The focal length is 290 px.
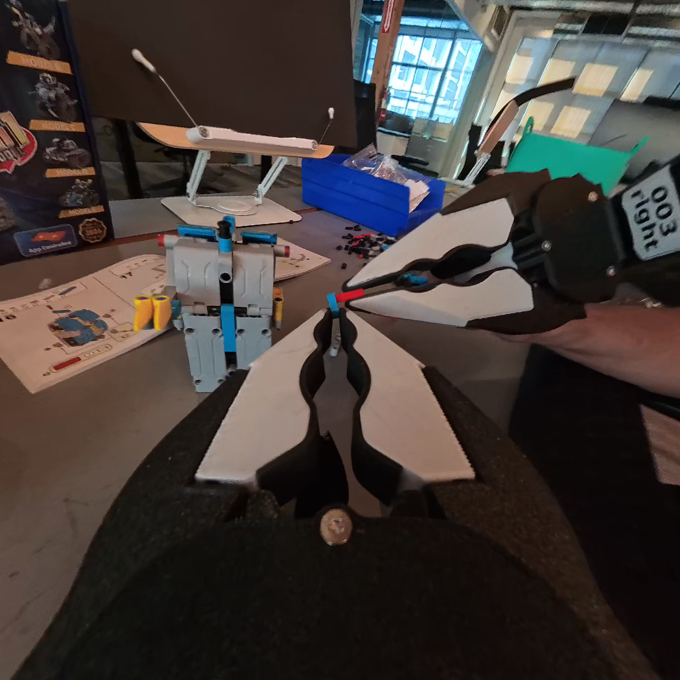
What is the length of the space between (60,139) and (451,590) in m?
0.462

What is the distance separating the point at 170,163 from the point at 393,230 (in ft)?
11.495

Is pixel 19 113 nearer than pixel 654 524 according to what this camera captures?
No

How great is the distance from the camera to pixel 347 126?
0.560m

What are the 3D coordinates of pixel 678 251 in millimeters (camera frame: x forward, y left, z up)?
(138, -161, 42)

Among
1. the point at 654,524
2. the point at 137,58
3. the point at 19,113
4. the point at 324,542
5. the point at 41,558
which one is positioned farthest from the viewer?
the point at 137,58

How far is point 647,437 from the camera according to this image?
24.4cm

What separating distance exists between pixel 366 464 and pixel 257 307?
14.1 cm

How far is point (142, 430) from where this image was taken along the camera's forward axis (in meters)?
0.195

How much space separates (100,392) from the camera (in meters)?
0.210

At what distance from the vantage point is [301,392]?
85mm

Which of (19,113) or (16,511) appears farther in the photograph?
(19,113)

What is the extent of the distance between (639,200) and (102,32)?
510 millimetres

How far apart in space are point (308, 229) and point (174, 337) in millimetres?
382

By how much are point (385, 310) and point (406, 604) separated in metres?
0.124

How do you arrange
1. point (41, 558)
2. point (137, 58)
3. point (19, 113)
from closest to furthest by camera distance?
point (41, 558)
point (19, 113)
point (137, 58)

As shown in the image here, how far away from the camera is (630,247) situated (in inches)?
6.39

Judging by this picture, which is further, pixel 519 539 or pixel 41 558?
pixel 41 558

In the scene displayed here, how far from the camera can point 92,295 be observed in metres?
0.284

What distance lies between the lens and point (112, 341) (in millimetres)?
247

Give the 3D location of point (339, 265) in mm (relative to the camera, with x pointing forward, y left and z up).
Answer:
(458, 1, 117)

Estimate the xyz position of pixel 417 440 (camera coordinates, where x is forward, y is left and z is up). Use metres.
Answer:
(0.071, -0.019, -0.025)

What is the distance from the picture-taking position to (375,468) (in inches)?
2.80
